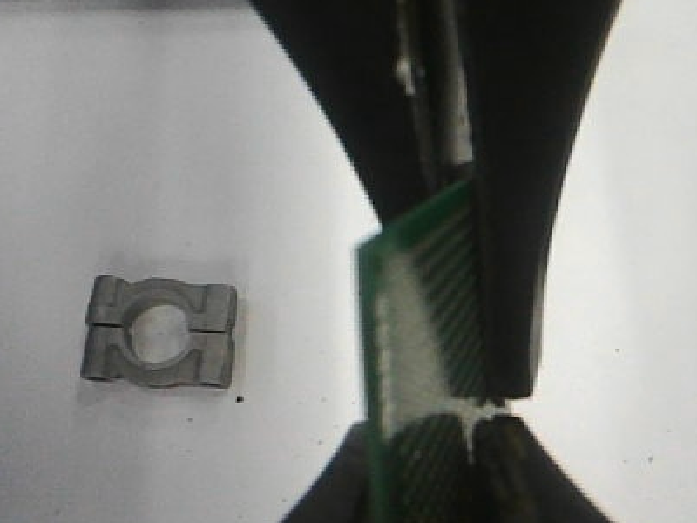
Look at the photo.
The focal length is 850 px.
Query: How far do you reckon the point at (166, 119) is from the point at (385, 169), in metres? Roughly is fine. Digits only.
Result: 0.26
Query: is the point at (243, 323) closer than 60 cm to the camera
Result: yes
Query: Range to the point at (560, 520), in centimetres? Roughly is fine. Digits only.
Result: 9
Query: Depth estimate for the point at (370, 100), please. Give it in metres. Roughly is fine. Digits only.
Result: 0.11
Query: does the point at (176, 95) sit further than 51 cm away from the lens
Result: no
